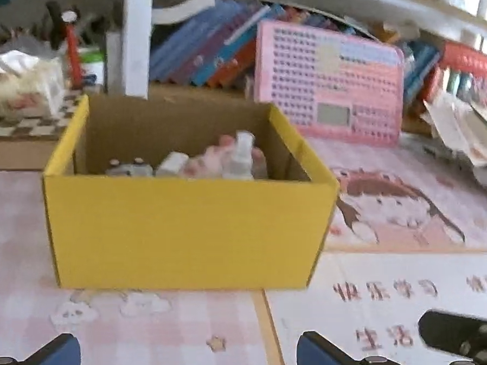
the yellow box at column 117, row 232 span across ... 23.6 cm.
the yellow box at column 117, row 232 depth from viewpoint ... 32.6 cm.
